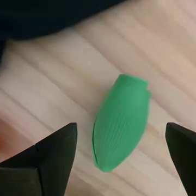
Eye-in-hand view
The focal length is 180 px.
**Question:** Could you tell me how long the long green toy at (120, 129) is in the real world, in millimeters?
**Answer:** 84 millimeters

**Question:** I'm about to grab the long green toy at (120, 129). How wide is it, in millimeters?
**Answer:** 44 millimeters

